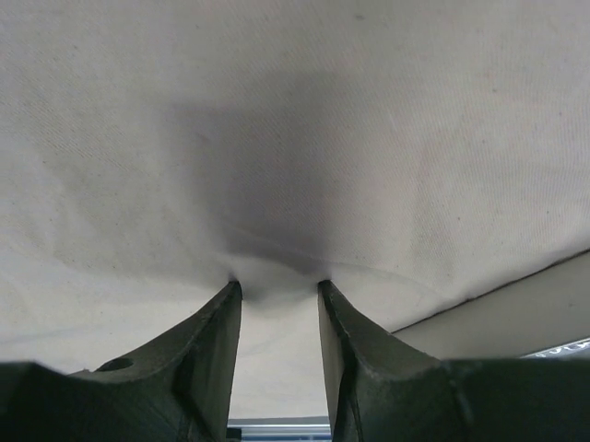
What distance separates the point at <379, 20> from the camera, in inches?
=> 2.6 in
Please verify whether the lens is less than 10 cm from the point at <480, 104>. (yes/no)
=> yes
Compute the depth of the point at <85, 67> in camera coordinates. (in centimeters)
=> 7.1 cm
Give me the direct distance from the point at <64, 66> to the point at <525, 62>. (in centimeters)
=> 9.3 cm
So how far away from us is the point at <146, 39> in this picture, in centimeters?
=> 6.7 cm
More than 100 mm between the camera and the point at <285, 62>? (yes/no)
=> no
